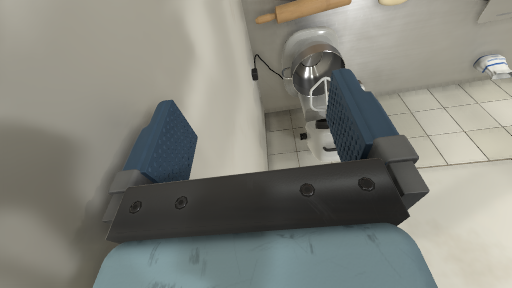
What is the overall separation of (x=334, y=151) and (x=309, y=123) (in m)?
0.21

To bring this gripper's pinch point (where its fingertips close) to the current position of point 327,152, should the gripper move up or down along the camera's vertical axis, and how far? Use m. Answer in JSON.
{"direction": "down", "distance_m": 0.051}

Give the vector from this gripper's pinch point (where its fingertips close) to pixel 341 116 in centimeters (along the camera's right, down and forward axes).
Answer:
(4.6, 0.9, -2.8)

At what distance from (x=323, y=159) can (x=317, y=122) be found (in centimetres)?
12.9

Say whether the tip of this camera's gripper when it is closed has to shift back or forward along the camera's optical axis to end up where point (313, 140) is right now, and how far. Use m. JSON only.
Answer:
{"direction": "forward", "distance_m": 0.558}

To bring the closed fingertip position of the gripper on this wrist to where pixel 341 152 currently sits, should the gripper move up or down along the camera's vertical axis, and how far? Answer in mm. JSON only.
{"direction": "down", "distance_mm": 28}

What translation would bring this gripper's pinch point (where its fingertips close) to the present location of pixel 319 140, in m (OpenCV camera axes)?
(0.212, 0.012, 0.519)

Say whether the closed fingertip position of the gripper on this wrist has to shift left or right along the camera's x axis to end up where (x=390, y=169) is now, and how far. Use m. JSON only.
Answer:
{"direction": "right", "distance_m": 0.049}

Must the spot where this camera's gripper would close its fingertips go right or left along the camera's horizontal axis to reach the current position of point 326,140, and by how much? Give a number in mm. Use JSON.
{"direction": "right", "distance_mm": 232}

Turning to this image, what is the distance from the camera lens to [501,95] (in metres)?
0.93

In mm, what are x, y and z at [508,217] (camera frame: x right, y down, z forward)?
(854, 249, 660)

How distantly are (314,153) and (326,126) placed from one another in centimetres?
10.9

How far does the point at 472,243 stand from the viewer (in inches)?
25.10

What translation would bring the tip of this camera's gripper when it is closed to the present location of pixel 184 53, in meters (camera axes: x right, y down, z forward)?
(-0.073, -0.071, 0.074)

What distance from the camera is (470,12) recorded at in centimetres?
75.9

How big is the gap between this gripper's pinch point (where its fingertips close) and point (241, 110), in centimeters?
35.0

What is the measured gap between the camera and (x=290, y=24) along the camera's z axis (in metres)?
0.78

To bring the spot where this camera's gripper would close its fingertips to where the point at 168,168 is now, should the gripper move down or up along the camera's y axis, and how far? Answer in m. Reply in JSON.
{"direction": "down", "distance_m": 0.037}

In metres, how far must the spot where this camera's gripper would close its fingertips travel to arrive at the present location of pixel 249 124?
0.44

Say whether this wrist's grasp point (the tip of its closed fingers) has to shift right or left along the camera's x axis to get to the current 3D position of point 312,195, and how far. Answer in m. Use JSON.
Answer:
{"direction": "right", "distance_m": 0.019}
